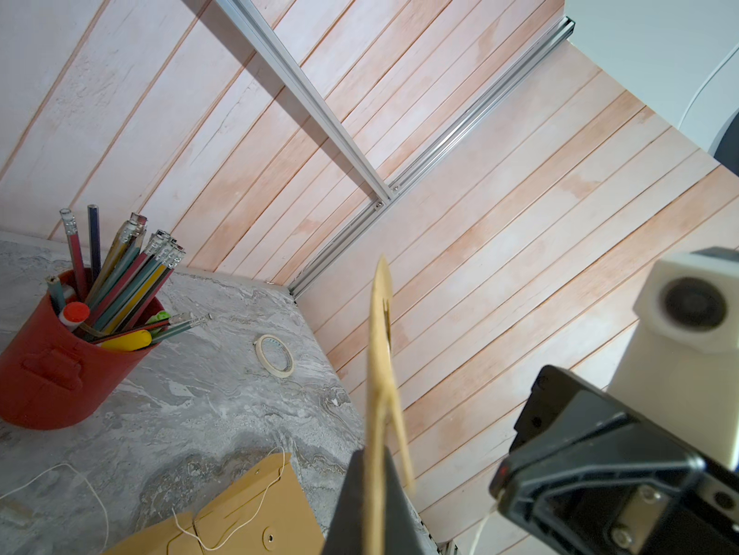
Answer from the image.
**Question:** What's the depth to the spot at [95, 26]?
A) 32.4 cm
B) 80.4 cm
C) 51.0 cm
D) 20.6 cm
**Answer:** A)

**Question:** What's the depth to the spot at [599, 465]?
A) 11.8 cm
B) 5.7 cm
**Answer:** A)

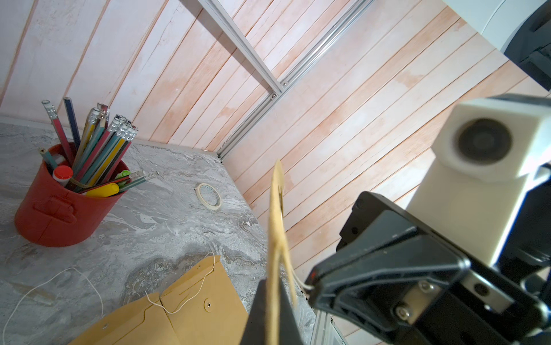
**Question:** What's the depth to the spot at [339, 40]?
A) 342.3 cm
B) 157.0 cm
C) 72.0 cm
**Answer:** C)

**Question:** What's the depth to the spot at [281, 320]?
A) 3.5 cm
B) 1.0 cm
C) 6.8 cm
D) 1.9 cm
**Answer:** C)

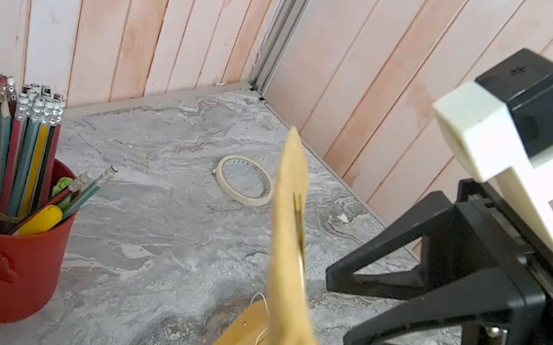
**Question:** What's the depth to the spot at [245, 67]?
A) 90.8 cm
B) 189.7 cm
**Answer:** A)

**Question:** What's the depth to the spot at [389, 107]?
A) 169.1 cm
B) 39.6 cm
C) 81.8 cm
D) 349.6 cm
**Answer:** C)

